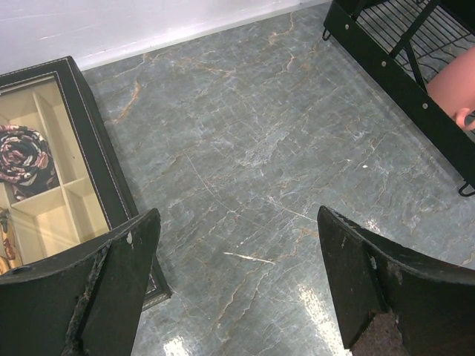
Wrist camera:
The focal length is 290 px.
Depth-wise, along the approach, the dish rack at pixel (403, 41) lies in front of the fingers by 0.349 meters.
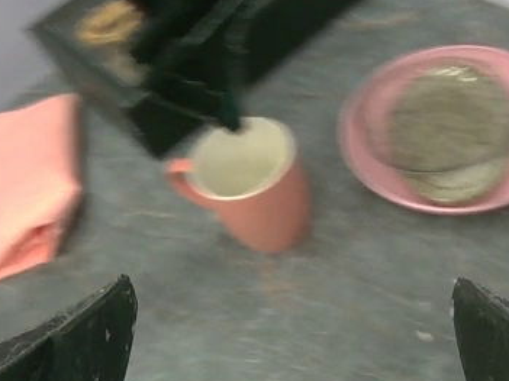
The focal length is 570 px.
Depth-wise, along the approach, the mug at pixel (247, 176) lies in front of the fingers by 0.272 meters.
